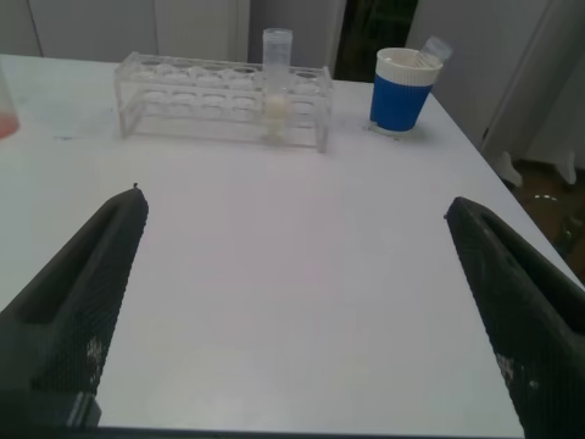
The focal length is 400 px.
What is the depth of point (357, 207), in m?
0.382
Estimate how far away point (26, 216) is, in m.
0.341
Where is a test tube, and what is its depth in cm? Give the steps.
Pixel: (276, 37)
Endpoints: (277, 28), (277, 132)
Size in the image = 132 − 28 = 104 px
Real size ≈ 10.9 cm
Distance from the camera = focal length × real size ÷ size in the image = 400 × 10.9 ÷ 104 = 41.9 cm
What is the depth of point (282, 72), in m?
0.424
